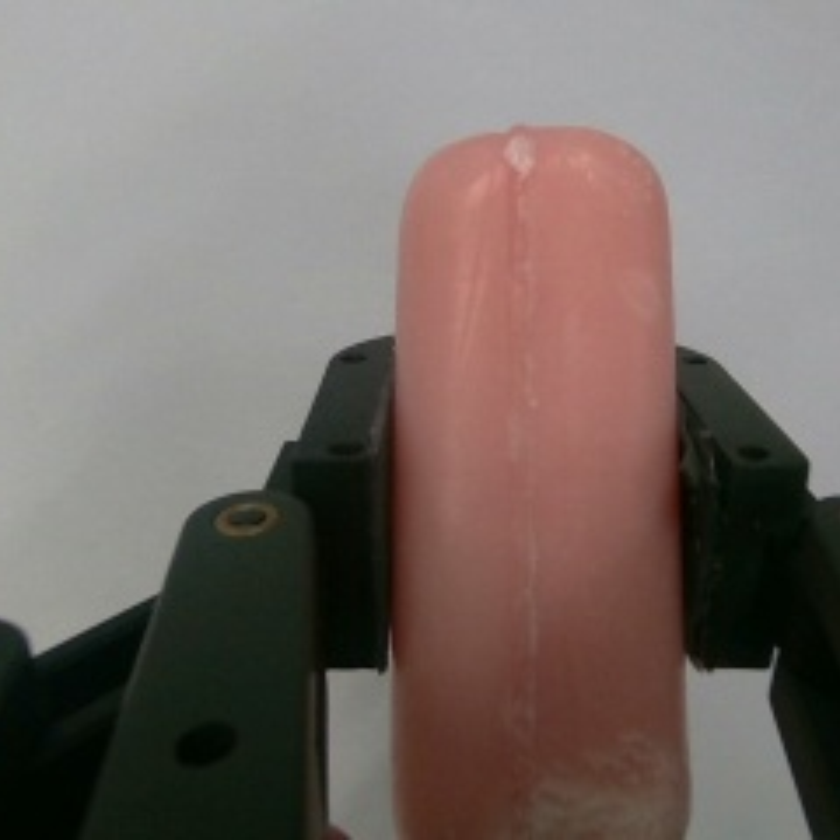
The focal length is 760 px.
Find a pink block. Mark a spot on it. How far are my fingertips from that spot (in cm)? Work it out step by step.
Where the fingertips would meet: pixel (502, 387), depth ≈ 10.8 cm
Pink block: pixel (537, 663), depth ≈ 6.6 cm
Forward = object depth − fingertip depth = 6.6 − 10.8 = -4.2 cm
Right of the fingertips ≈ 0.1 cm
Down from the fingertips ≈ 2.6 cm
Total distance = √(forward² + right² + down²) = √((-4.2)² + 0.1² + 2.6²) = 4.9 cm
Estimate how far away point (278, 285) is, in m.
0.185
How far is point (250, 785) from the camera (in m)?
0.046
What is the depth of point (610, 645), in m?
0.067
